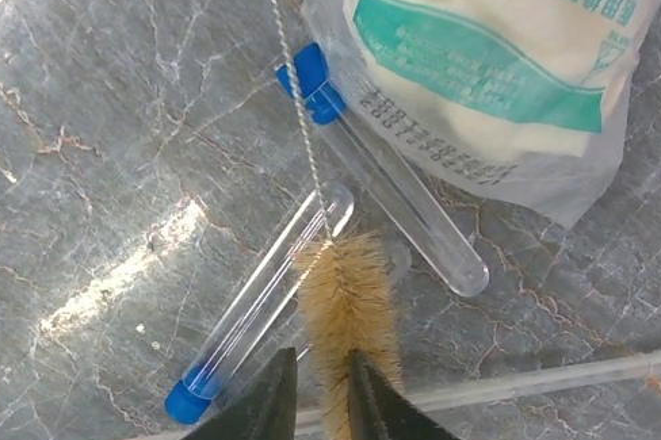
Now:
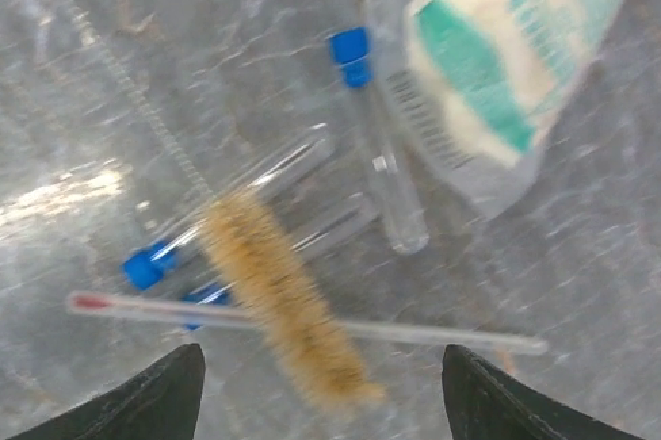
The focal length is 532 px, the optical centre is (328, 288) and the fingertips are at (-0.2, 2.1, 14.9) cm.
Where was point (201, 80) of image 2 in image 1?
[146, 177]
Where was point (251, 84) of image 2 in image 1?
[205, 160]
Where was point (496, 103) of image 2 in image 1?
[520, 91]
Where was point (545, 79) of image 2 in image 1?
[595, 21]
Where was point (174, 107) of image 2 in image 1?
[130, 216]
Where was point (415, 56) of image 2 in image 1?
[377, 71]
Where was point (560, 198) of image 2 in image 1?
out of view
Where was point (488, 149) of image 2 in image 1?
[534, 148]
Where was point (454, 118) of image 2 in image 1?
[465, 130]
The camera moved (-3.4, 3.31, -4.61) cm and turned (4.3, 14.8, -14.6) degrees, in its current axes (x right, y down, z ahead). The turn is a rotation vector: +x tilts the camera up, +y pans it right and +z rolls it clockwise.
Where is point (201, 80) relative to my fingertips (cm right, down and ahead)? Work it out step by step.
Match in image 1: (146, 177)
Lens distortion: small
With the camera's turn undone = (146, 177) rotated by (-4.3, -14.8, 14.6) degrees = (15, 141)
Parallax in x = 15 − 201 = -186 px
Pixels from centre = 15 − 328 = -313 px
Depth = (focal length × move right − pixels from centre × move ahead) ÷ parallax = (532 × (-3.4) − (-313) × (-4.61)) ÷ (-186) = (-1808.8 − 1442.93) ÷ (-186) = -3251.73 ÷ (-186) = 17.5 cm
Right of the camera = (x − centre x) × depth ÷ focal length = (201 − 328) × 17.5 ÷ 532 = -4.2 cm
Down from the camera = (y − centre y) × depth ÷ focal length = (80 − 288) × 17.5 ÷ 532 = -6.8 cm
Offset = (right, down, depth) − fingertips = (-4.2, -6.8, 17.5) − (-0.2, 2.1, 14.9) = (-4.0, -8.9, 2.6) cm
If I closed now, would that point be between the fingertips? no
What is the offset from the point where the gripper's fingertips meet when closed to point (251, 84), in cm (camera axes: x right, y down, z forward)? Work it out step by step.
Match in image 1: (205, 160)
Lens distortion: small
With the camera's turn undone = (205, 160) rotated by (-4.3, -14.8, 14.6) degrees = (88, 145)
Parallax in x = 88 − 251 = -163 px
Pixels from centre = 88 − 328 = -240 px
Depth = (focal length × move right − pixels from centre × move ahead) ÷ parallax = (532 × (-3.4) − (-240) × (-4.61)) ÷ (-163) = (-1808.8 − 1106.4) ÷ (-163) = -2915.2 ÷ (-163) = 17.9 cm
Right of the camera = (x − centre x) × depth ÷ focal length = (251 − 328) × 17.9 ÷ 532 = -2.6 cm
Down from the camera = (y − centre y) × depth ÷ focal length = (84 − 288) × 17.9 ÷ 532 = -6.9 cm
Offset = (right, down, depth) − fingertips = (-2.6, -6.9, 17.9) − (-0.2, 2.1, 14.9) = (-2.4, -9.0, 3.0) cm
If I closed now, would that point be between the fingertips? no
